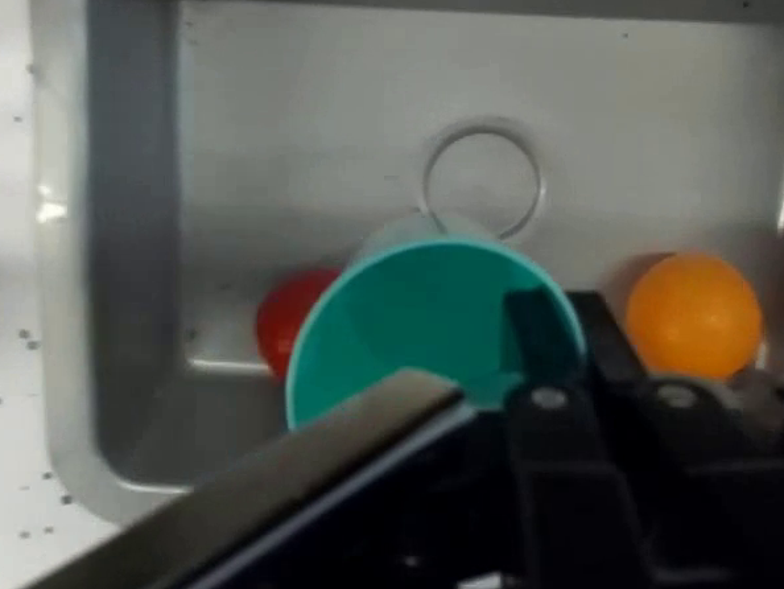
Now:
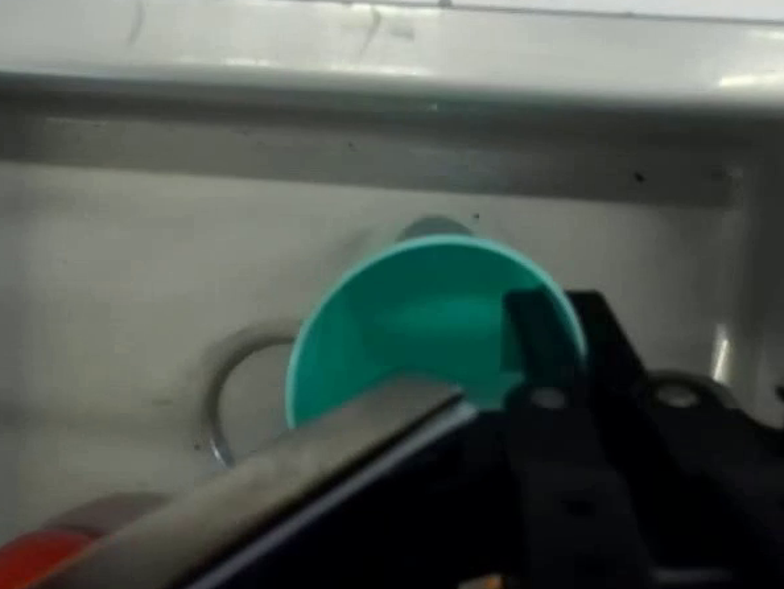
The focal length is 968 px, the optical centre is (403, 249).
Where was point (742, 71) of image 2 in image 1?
out of view
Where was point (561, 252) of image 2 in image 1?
[686, 61]
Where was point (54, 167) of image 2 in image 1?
[316, 5]
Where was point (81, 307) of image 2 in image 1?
[335, 110]
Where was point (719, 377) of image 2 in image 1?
out of view
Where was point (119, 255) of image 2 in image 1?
[364, 71]
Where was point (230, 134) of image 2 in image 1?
out of view
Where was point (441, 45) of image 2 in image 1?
out of view
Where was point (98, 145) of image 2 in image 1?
out of view
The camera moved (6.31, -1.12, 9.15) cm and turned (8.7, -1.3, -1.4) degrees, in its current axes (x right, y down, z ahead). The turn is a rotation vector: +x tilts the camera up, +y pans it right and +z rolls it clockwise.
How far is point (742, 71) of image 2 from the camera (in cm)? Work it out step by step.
Match in image 1: out of view, so can't triangulate
Depth ~ 15.6 cm
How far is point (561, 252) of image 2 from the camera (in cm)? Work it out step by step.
Match in image 1: (686, 61)
Lens distortion: small
Without the rotation = (686, 61) rotated by (-8.7, 1.3, 1.4) degrees = (708, 217)
Shift in x = 708 - 561 = 147 px
Pixels from centre = 708 - 403 = 305 px
Depth = (focal length * move right - pixels from centre * move ahead) / shift = (968 * 6.31 - 305 * 9.15) / 147 = (6108.08 - 2790.75) / 147 = 3317.33 / 147 = 22.6 cm
